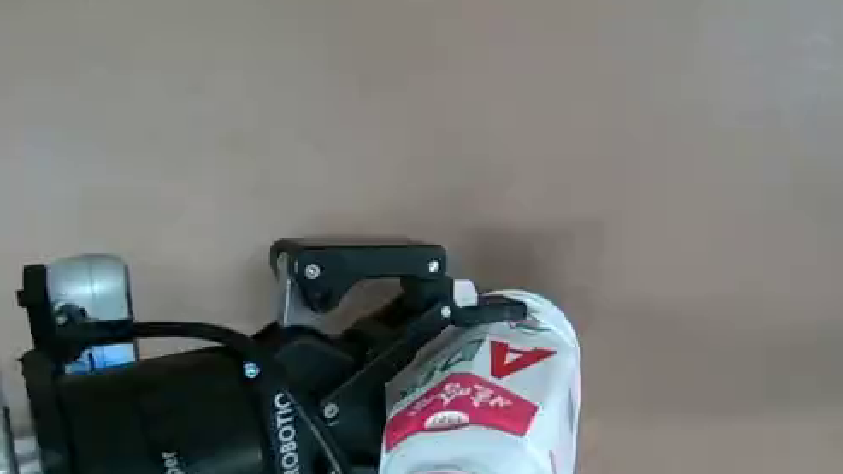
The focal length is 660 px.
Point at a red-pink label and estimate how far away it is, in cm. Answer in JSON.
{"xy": [465, 399], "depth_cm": 20.2}
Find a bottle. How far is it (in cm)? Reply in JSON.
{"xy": [479, 437], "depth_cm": 18.6}
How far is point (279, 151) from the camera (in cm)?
33.3
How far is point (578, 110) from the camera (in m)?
0.318
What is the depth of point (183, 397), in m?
0.201
